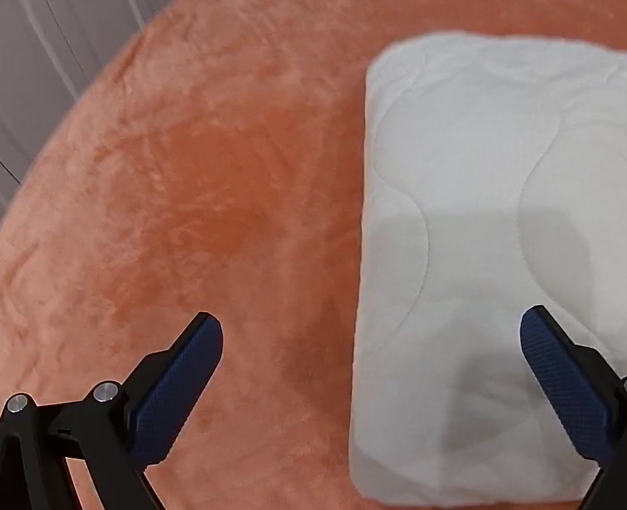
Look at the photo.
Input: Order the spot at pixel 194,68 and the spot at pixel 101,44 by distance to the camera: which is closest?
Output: spot at pixel 194,68
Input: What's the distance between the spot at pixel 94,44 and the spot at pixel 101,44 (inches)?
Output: 1.3
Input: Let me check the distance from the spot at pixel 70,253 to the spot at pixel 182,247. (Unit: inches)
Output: 4.7
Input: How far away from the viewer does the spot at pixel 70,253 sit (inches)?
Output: 11.0
